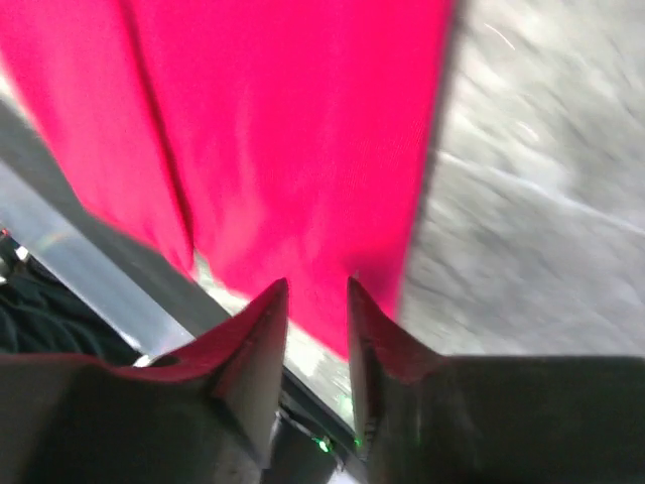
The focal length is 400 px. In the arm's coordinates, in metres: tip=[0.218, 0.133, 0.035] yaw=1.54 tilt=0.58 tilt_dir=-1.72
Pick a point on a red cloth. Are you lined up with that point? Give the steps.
Red cloth: pixel (249, 131)
Where the gripper would land: (339, 262)
Gap right in the image ≈ -0.036 m
Gap up in the image ≈ 0.048 m
Image right, in the arm's axes = (cos(yaw), sin(yaw)) = (cos(1.54), sin(1.54)) = (0.031, 1.000)
Image up, in the arm's axes = (-sin(yaw), cos(yaw)) = (-1.000, 0.031)
Move = gap right × image right + gap up × image up = -0.036 × (0.031, 1.000) + 0.048 × (-1.000, 0.031) = (-0.049, -0.035) m
Target = tip + move = (0.218, 0.133) + (-0.049, -0.035) = (0.169, 0.098) m
Length of the move = √((-0.049)² + (-0.035)²) = 0.060 m
Lined up (within 0.02 m)? 0.060 ≥ 0.02, so no
